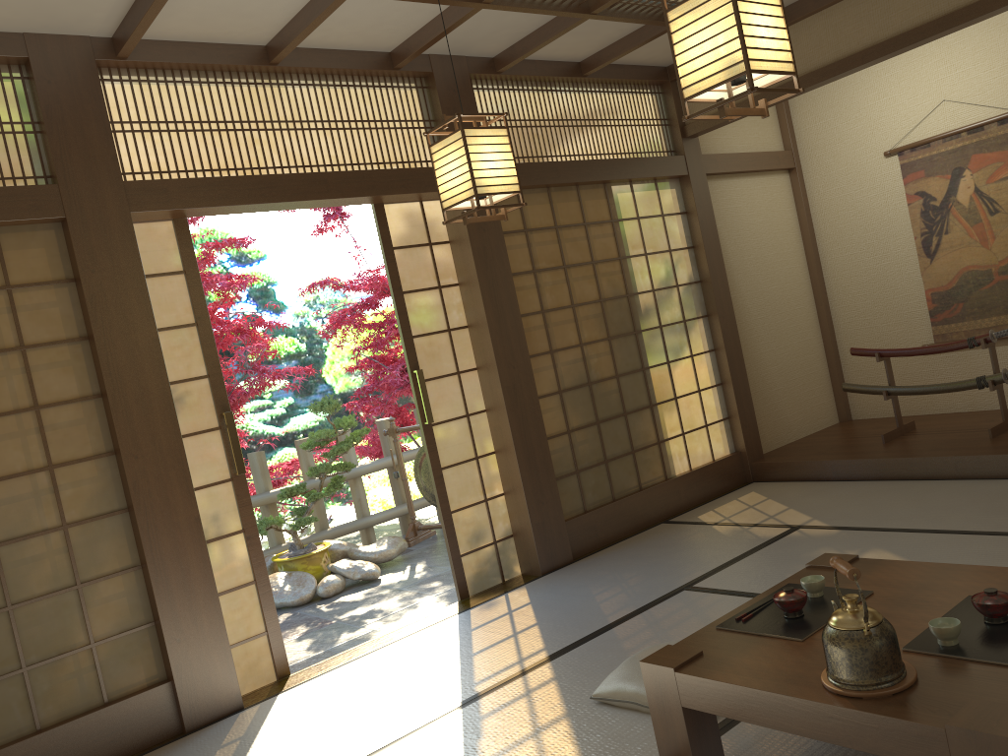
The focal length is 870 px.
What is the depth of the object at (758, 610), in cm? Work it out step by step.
Opposite edges: (738, 621), (773, 601)
Actual span ≈ 12.6 cm
Apparent span = √((773 − 738)² + (621 − 601)²) = 40 px
Depth = focal length × actual span / apparent span = 870 × 12.6 / 40 = 274.1 cm
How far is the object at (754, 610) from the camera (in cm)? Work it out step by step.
Opposite edges: (735, 620), (773, 601)
Actual span ≈ 13.4 cm
Apparent span = √((773 − 735)² + (620 − 601)²) = 42 px
Depth = focal length × actual span / apparent span = 870 × 13.4 / 42 = 277.6 cm
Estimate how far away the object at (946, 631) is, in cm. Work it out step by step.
Opposite edges: (928, 627), (961, 627)
Actual span ≈ 8.2 cm
Apparent span = 961 − 928 = 33 px
Depth = focal length × actual span / apparent span = 870 × 8.2 / 33 = 216.2 cm
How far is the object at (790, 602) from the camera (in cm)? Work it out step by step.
Opposite edges: (773, 599), (807, 599)
Actual span ≈ 10.3 cm
Apparent span = 807 − 773 = 34 px
Depth = focal length × actual span / apparent span = 870 × 10.3 / 34 = 263.6 cm
